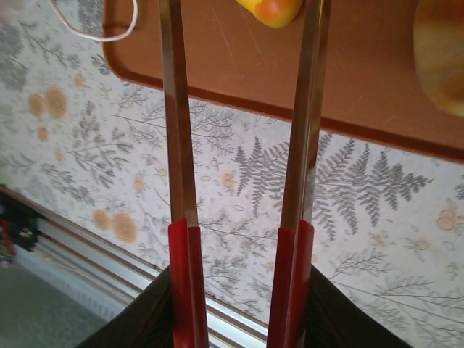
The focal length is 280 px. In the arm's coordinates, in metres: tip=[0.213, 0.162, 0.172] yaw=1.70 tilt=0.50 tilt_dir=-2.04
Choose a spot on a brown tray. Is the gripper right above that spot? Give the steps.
Brown tray: pixel (242, 61)
Spot straight below the gripper: (239, 271)
Error right in the picture ≈ -0.063 m
Error up in the picture ≈ 0.099 m
Picture right, in the arm's axes = (cos(yaw), sin(yaw)) = (cos(1.70), sin(1.70)) = (-0.129, 0.992)
Picture up, in the arm's axes = (-sin(yaw), cos(yaw)) = (-0.992, -0.129)
Move = error right × picture right + error up × picture up = -0.063 × (-0.129, 0.992) + 0.099 × (-0.992, -0.129) = (-0.090, -0.075) m
New position = tip + move = (0.213, 0.162) + (-0.090, -0.075) = (0.123, 0.087) m
Length of the move = √((-0.090)² + (-0.075)²) = 0.117 m
Lined up (within 0.02 m)? 0.117 ≥ 0.02, so no
